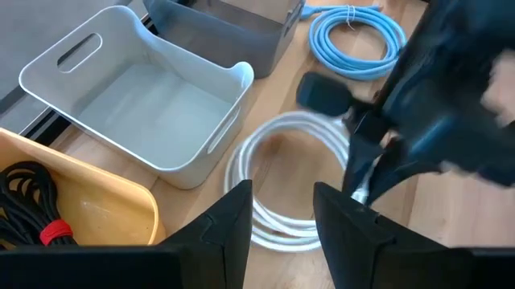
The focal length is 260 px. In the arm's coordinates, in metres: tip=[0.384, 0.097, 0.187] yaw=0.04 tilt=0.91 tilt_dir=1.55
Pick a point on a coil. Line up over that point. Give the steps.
Coil: pixel (300, 121)
Going straight down, the gripper lands at: (258, 259)
Gap right in the image ~ 0.048 m
Gap up in the image ~ 0.148 m
Image right, in the arm's axes = (cos(yaw), sin(yaw)) = (cos(0.04), sin(0.04)) = (0.999, 0.040)
Image up, in the arm's axes = (-sin(yaw), cos(yaw)) = (-0.040, 0.999)
Move = gap right * image right + gap up * image up = 0.048 * (0.999, 0.040) + 0.148 * (-0.040, 0.999) = (0.042, 0.150) m
Goal = tip + move = (0.384, 0.097) + (0.042, 0.150) = (0.426, 0.247) m
Distance to move = sqrt(0.042**2 + 0.150**2) = 0.156 m
Lined up to begin with (within 0.02 m)? 0.156 >= 0.02, so no
